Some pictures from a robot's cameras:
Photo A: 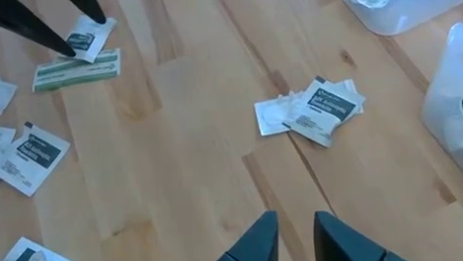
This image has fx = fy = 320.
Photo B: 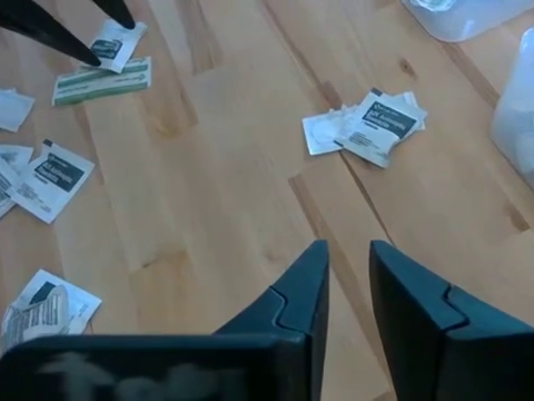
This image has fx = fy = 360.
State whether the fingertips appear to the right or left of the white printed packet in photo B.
Right

